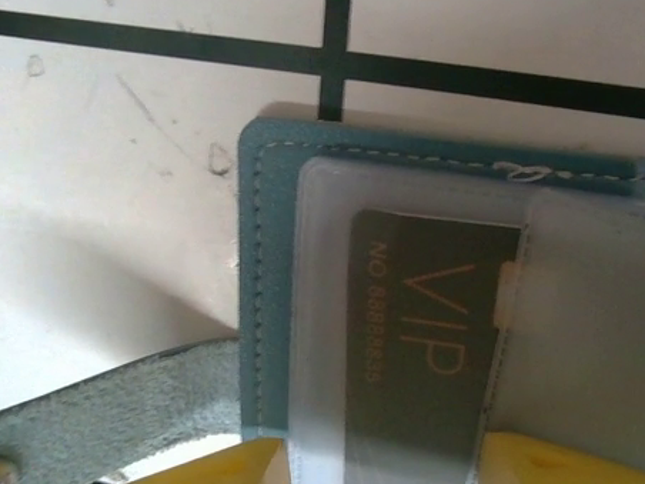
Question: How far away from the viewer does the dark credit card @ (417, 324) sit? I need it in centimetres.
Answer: around 8.4 cm

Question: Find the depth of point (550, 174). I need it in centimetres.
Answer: around 7.5 cm

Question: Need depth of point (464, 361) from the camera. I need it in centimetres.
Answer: around 8.3 cm

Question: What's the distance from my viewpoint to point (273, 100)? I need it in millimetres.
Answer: around 89 mm

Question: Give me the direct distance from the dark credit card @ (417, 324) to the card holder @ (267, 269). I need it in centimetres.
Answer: around 2.6 cm

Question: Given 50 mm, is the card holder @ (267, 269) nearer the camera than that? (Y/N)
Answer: N

